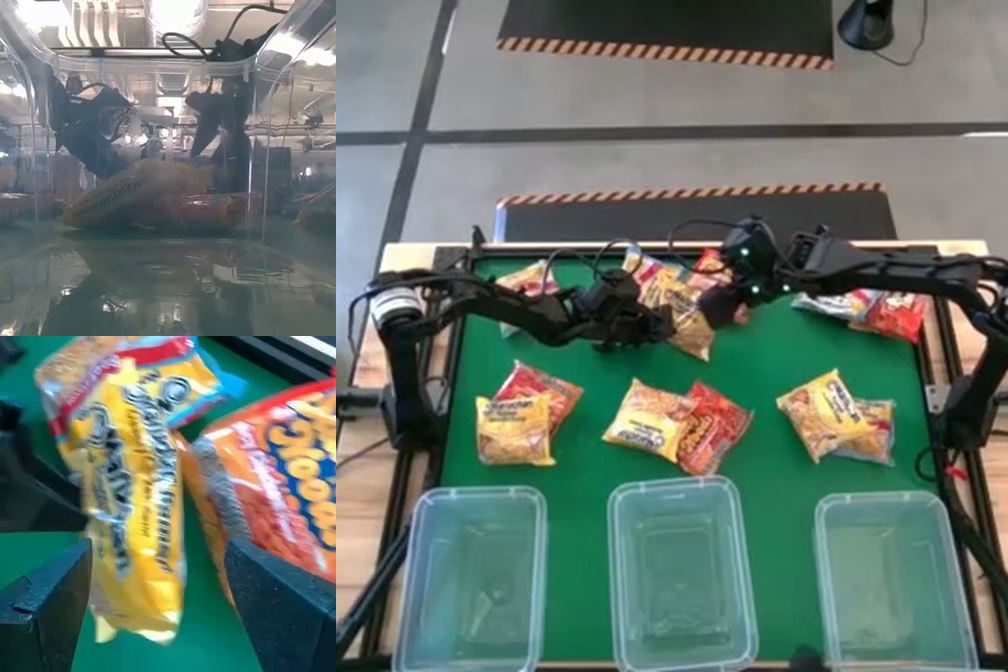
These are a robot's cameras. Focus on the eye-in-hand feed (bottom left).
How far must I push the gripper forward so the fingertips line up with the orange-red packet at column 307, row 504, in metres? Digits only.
0.050
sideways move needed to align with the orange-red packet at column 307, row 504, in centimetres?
right 7.7
